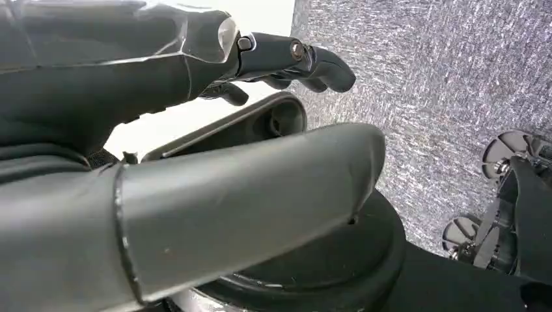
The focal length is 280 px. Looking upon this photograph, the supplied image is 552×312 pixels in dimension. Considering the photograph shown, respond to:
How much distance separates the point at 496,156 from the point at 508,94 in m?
0.103

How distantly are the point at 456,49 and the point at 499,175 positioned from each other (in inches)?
9.47

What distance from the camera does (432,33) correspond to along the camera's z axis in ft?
1.786

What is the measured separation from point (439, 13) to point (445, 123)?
21.2 centimetres

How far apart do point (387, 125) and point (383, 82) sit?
0.101 metres

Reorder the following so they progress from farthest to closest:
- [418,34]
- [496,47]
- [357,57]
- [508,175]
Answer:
[357,57] → [418,34] → [496,47] → [508,175]

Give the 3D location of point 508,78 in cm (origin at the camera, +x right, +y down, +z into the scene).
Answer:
(36.8, -12.8, 44.5)

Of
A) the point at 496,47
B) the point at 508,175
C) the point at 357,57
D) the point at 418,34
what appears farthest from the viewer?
the point at 357,57

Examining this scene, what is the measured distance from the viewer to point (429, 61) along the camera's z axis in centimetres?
55.6

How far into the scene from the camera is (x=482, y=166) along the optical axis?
476 millimetres

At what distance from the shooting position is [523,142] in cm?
42.3

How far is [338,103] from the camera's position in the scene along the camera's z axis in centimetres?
80.1

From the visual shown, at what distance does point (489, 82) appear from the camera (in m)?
0.468

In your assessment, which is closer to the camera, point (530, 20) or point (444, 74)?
point (530, 20)

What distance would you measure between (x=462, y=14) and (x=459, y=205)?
352mm

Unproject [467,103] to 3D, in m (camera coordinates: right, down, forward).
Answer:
(0.338, -0.099, 0.500)

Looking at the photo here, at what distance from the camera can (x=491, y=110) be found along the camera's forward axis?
0.469 meters

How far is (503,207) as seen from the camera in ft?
0.864

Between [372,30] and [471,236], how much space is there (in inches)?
19.58

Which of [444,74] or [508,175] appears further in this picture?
[444,74]

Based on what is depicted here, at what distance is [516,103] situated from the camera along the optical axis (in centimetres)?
43.9

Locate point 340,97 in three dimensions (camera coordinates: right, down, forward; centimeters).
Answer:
(16.9, -17.0, 78.7)

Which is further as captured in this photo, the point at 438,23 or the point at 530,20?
the point at 438,23
